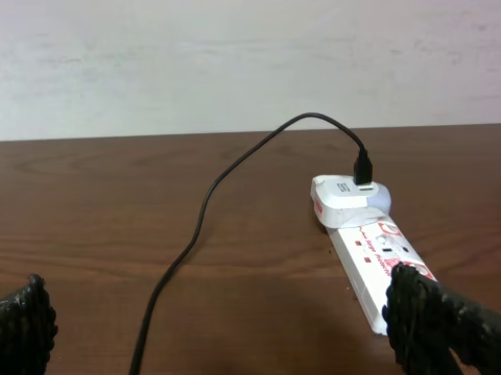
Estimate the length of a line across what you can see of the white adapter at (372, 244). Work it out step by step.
Real span ≈ 6.3 cm
Edge pixels: (341, 260), (399, 231)
Span in pixels = √((399 − 341)² + (260 − 231)²) = 65 px
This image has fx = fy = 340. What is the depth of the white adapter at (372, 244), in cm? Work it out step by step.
Depth = focal length × real span / span in pixels = 340 × 6.3 / 65 = 33.0 cm
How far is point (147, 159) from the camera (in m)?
0.541
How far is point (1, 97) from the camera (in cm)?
59.8
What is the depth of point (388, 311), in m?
0.097
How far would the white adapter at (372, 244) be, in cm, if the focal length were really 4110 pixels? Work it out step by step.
Depth = focal length × real span / span in pixels = 4110 × 6.3 / 65 = 398.4 cm
